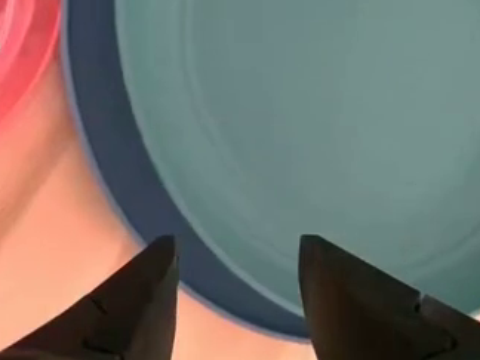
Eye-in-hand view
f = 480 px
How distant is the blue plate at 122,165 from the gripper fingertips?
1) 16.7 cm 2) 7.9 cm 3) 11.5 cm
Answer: 2
